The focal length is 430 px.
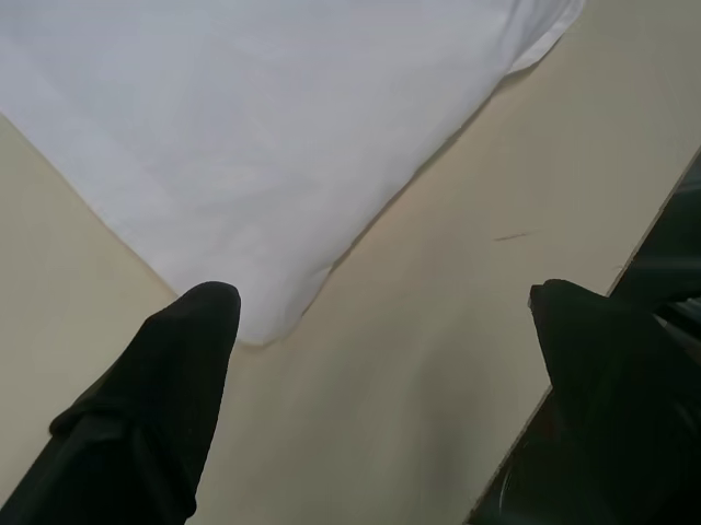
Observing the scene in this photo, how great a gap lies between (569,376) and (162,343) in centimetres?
7.4

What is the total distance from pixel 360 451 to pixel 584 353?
0.306ft

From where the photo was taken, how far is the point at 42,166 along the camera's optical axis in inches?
6.65

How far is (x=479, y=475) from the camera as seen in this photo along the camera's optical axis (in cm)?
14.9

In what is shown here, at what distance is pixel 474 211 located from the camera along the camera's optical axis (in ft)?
0.627

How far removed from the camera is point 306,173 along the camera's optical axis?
0.543 feet

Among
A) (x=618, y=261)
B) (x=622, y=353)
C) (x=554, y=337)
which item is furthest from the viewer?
(x=618, y=261)

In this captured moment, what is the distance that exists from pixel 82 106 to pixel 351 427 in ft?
0.543

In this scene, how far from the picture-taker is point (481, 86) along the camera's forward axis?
19.9 centimetres

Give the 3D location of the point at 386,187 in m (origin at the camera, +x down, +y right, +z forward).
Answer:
(-0.031, 0.014, 0.177)

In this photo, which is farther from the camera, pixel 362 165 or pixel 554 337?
pixel 362 165

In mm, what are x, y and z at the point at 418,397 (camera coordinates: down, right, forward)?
(49, 25, 158)

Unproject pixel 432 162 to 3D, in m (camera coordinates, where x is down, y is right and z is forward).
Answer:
(-0.047, 0.037, 0.197)

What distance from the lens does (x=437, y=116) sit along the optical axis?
190 mm

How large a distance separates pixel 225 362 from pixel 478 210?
138mm

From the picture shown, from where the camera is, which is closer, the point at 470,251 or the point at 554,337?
the point at 554,337

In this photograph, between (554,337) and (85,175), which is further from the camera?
(85,175)

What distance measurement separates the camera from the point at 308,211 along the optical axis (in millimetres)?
162

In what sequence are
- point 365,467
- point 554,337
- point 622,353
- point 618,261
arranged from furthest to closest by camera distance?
1. point 618,261
2. point 365,467
3. point 554,337
4. point 622,353

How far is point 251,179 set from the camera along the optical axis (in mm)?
161

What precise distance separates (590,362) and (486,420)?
90 mm

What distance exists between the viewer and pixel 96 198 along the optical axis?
0.534 feet
